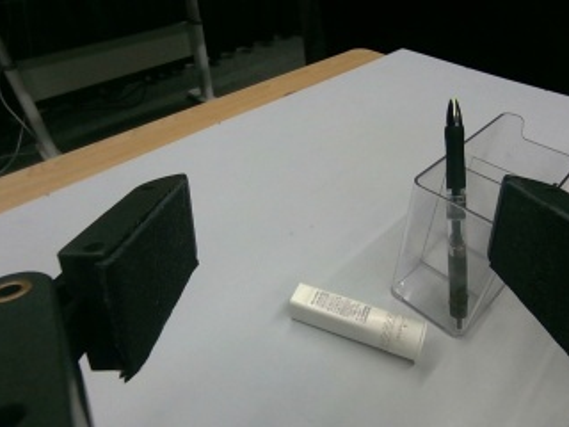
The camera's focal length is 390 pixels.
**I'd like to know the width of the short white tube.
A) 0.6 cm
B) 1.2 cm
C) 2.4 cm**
C

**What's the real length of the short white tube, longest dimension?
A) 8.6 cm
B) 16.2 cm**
A

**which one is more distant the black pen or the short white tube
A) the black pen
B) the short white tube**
B

